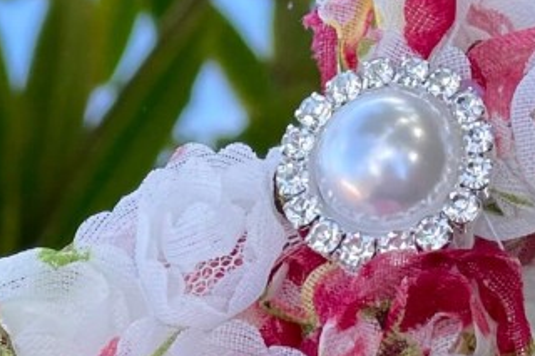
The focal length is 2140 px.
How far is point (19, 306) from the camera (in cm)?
22.7
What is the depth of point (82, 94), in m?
0.289
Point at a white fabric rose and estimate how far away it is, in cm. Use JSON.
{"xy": [199, 233], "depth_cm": 22.6}
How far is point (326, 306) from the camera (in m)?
0.226
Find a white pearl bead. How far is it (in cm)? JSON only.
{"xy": [385, 161], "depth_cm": 22.3}
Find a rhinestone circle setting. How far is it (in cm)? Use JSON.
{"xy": [428, 132], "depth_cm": 22.5}
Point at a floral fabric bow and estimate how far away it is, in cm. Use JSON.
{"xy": [407, 264], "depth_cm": 22.6}
